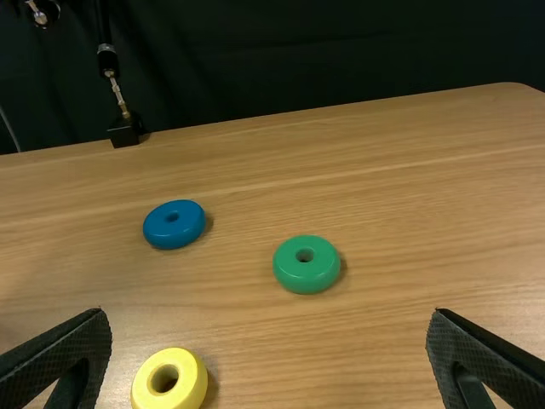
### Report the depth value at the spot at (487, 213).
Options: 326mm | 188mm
326mm

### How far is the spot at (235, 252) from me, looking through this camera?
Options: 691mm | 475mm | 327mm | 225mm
327mm

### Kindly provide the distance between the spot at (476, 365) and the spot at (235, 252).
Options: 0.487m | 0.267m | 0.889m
0.267m

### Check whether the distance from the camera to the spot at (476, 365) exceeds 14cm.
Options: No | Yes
No

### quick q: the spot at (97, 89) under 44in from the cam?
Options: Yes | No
Yes

